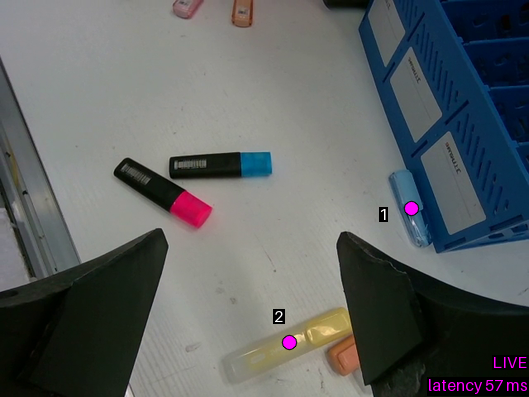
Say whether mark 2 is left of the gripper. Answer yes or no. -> no
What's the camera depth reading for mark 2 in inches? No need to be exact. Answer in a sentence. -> The picture puts mark 2 at a depth of 11 inches.
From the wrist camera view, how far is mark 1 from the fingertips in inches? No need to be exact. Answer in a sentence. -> The gap from the gripper tips to mark 1 is around 10 inches.
